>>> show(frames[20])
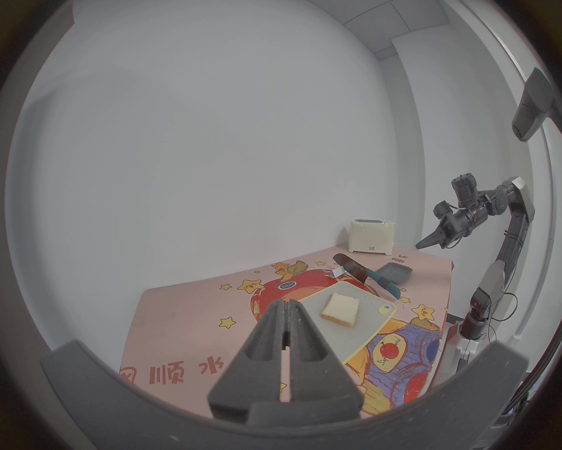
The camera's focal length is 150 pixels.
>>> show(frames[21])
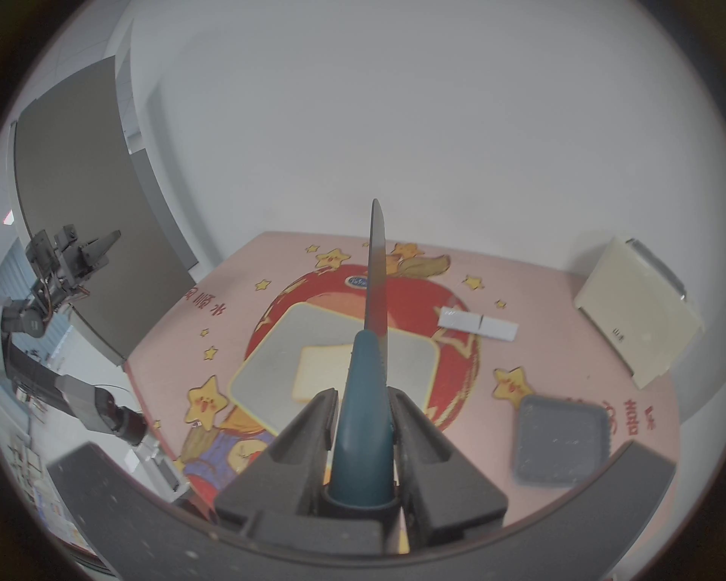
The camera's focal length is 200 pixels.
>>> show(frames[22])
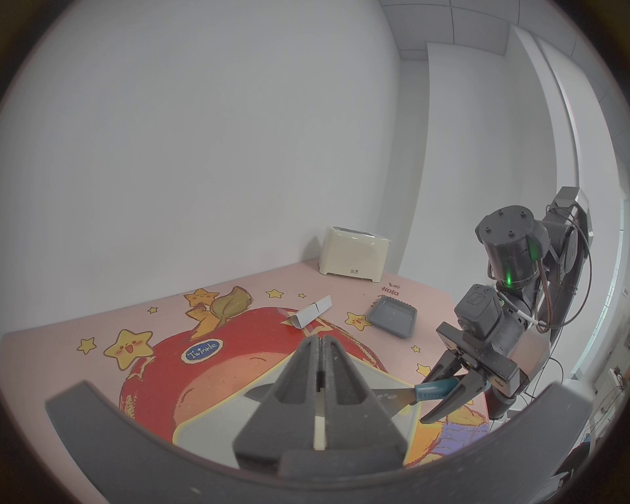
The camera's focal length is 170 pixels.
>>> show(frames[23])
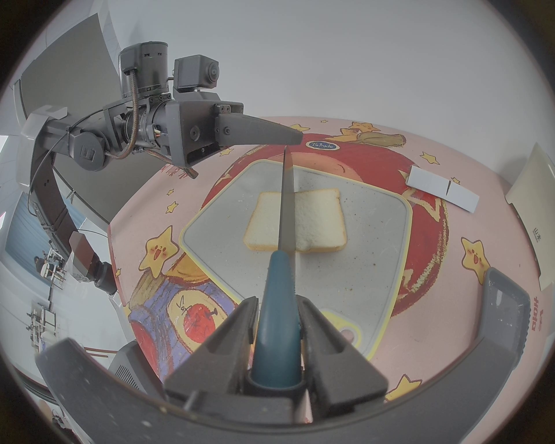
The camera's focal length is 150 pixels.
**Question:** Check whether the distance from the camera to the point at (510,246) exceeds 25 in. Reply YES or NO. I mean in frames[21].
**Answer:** NO

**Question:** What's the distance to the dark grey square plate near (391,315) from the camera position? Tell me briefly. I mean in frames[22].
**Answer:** Around 15.0 in.

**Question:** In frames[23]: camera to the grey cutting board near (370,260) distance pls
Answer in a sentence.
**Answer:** That's 4.9 in.

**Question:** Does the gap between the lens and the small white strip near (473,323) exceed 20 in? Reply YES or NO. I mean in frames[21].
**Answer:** NO

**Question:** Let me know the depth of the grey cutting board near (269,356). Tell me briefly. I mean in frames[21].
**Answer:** About 10.7 in from the camera.

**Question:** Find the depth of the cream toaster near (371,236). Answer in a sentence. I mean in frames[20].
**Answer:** I'd estimate 26.8 in.

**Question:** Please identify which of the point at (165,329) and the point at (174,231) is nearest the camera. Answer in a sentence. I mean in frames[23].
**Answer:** The point at (165,329) is closer.

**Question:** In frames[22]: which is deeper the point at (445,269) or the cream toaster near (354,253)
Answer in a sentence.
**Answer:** The point at (445,269) is the more distant one.

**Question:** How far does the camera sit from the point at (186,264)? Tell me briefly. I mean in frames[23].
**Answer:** Roughly 6.5 in.

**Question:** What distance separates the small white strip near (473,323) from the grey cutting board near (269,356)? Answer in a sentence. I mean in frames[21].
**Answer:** They're about 12.0 in apart.

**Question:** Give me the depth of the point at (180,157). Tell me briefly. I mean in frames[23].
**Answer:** About 3.8 in.

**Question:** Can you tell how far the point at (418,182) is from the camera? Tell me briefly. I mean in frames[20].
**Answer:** 45.6 in or so.

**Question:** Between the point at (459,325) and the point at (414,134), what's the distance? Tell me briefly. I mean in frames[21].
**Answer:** About 13.8 in, straight-line.

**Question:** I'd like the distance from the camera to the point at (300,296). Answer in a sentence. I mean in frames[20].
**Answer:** It's 15.9 in away.

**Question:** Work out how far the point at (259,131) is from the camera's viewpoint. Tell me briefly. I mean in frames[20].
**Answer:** Around 20.8 in.

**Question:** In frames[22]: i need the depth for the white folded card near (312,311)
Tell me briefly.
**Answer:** Depth: 12.9 in.

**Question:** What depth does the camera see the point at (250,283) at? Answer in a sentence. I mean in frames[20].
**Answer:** The point at (250,283) sits about 18.8 in away.

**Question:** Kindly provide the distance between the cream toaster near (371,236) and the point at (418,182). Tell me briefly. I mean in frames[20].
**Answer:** roughly 44.6 in

